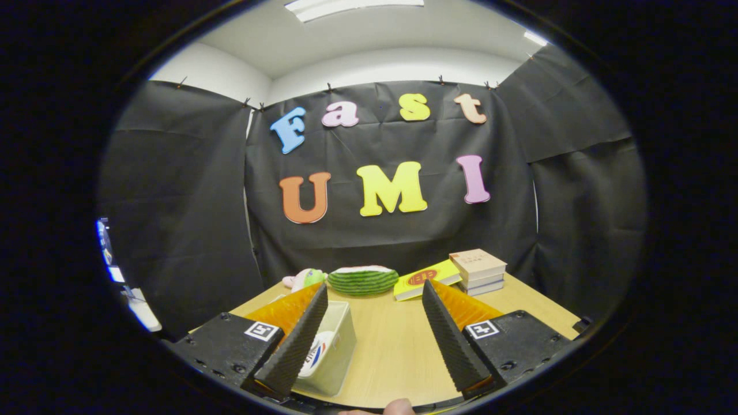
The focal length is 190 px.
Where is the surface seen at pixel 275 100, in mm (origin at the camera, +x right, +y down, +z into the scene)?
(-791, -1011, 1071)

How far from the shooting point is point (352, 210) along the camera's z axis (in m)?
0.955

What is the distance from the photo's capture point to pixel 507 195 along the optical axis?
2.848 ft

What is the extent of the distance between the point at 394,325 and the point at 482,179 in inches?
35.90

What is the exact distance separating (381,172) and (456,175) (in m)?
0.404

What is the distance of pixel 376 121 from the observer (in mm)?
943

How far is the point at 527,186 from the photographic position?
83.7 centimetres

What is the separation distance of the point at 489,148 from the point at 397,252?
85.1 centimetres

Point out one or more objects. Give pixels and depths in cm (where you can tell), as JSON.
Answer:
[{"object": "white shoe", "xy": [316, 354]}, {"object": "translucent white storage box", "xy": [338, 346], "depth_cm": 26.0}, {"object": "striped green watermelon cushion", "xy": [362, 281], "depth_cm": 66.9}, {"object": "yellow book", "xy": [424, 274], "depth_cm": 72.1}, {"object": "wooden table", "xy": [392, 346], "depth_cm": 35.8}, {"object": "pink-and-green soft toy", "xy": [305, 278], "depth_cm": 68.5}]

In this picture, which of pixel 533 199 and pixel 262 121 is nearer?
pixel 533 199

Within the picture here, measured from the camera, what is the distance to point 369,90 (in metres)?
0.945

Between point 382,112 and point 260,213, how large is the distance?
38.74 inches

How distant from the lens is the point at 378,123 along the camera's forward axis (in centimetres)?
94.1

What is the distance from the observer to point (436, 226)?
0.912m

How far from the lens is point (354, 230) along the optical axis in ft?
3.124

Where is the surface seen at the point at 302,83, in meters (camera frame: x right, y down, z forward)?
(-0.576, -1.157, 1.058)
